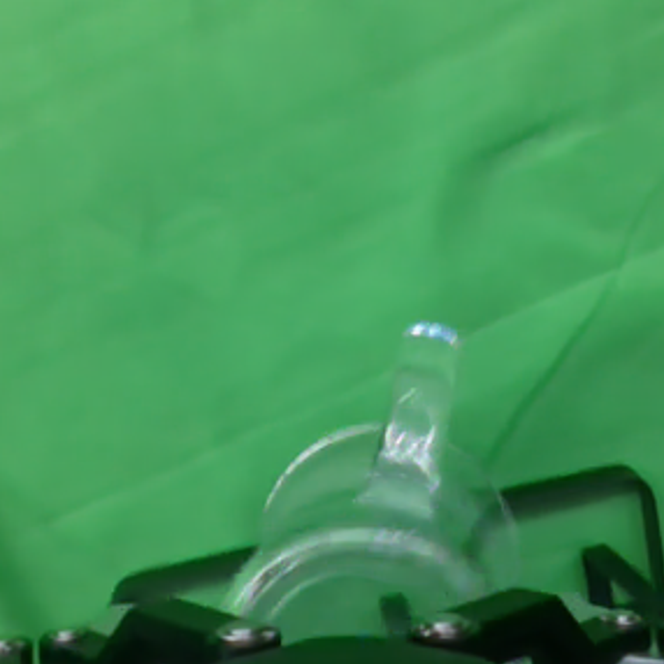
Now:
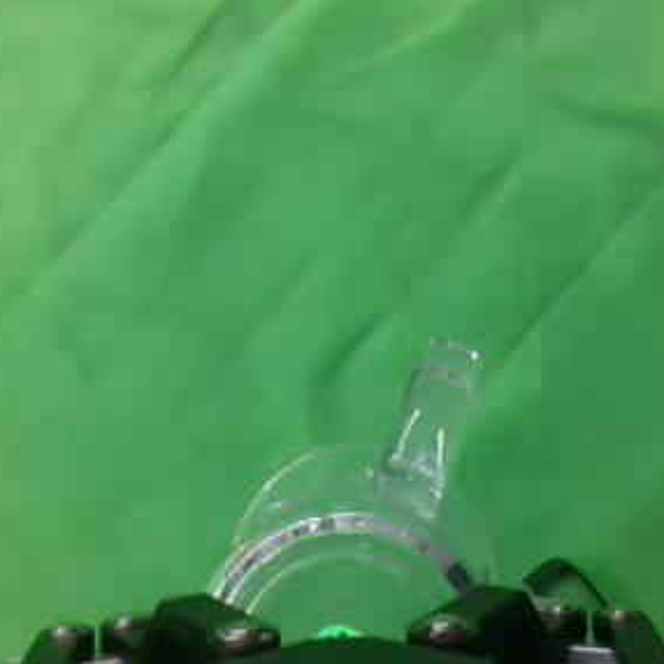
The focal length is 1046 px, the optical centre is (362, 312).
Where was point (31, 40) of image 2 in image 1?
out of view
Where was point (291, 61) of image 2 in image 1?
out of view
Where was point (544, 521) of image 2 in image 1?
[647, 426]
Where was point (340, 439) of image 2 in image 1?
[471, 244]
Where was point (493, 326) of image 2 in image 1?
out of view
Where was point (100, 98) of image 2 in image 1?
out of view
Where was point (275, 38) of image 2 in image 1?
out of view
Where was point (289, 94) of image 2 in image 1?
out of view
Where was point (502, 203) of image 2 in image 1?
out of view
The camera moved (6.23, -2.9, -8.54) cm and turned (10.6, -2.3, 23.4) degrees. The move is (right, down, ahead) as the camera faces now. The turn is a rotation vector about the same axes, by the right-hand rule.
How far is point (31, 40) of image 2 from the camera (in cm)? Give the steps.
Match in image 1: out of view, so can't triangulate
Estimated depth ~ 42.8 cm
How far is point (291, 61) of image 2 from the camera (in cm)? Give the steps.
Match in image 1: out of view, so can't triangulate
Estimated depth ~ 43.8 cm
